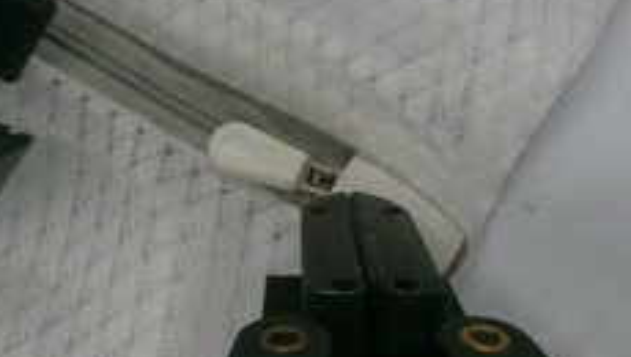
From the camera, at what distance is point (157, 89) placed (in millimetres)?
118

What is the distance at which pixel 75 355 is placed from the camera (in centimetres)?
11.1

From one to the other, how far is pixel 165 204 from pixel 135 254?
0.011 metres

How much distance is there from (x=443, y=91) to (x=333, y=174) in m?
0.029

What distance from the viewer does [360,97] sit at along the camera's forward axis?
107 millimetres

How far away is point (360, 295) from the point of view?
72 millimetres

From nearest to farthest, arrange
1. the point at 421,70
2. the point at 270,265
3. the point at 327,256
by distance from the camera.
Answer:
the point at 327,256
the point at 270,265
the point at 421,70

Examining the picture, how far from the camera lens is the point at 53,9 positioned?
0.121 m

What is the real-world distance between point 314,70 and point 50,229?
0.065 metres

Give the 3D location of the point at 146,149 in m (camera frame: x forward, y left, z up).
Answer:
(0.114, 0.032, 0.005)

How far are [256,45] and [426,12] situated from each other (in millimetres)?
37

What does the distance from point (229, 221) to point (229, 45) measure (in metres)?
0.035

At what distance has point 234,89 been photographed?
11.6 centimetres

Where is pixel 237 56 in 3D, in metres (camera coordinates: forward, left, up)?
(0.115, 0.015, 0.023)

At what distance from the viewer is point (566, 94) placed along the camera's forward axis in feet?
0.428

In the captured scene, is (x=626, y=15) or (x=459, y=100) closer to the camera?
(x=459, y=100)

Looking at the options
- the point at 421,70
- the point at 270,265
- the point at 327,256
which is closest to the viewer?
the point at 327,256

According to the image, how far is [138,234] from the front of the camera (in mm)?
107

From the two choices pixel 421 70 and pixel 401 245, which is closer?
pixel 401 245

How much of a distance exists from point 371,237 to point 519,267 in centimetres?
4.4

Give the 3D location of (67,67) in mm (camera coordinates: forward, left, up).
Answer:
(126, 53, 23)

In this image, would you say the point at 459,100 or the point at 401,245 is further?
the point at 459,100

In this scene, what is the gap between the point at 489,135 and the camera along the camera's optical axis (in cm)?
11.9
